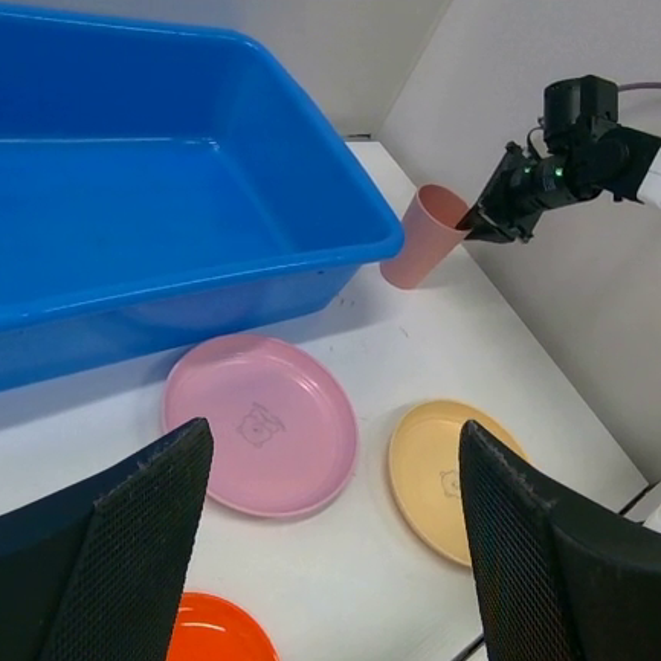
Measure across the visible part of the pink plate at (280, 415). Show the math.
True size ~ 19.9 cm
Edges: (209, 340), (319, 509)
Apparent size = sqrt((319 - 209)**2 + (509 - 340)**2) = 202 px
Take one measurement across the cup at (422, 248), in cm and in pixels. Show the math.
True size ~ 14.3 cm
Edges: (403, 289), (451, 192)
Apparent size = sqrt((451 - 403)**2 + (289 - 192)**2) = 108 px
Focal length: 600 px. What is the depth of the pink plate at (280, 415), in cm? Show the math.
Depth = focal length * true size / apparent size = 600 * 19.9 / 202 = 59.1 cm
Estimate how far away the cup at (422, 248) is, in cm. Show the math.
Depth = focal length * true size / apparent size = 600 * 14.3 / 108 = 79.4 cm
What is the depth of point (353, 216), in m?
0.68
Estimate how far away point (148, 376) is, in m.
0.57
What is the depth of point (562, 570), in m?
0.07
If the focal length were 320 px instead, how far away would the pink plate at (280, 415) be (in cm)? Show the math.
Depth = focal length * true size / apparent size = 320 * 19.9 / 202 = 31.5 cm
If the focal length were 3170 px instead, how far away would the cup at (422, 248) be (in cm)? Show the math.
Depth = focal length * true size / apparent size = 3170 * 14.3 / 108 = 419.7 cm
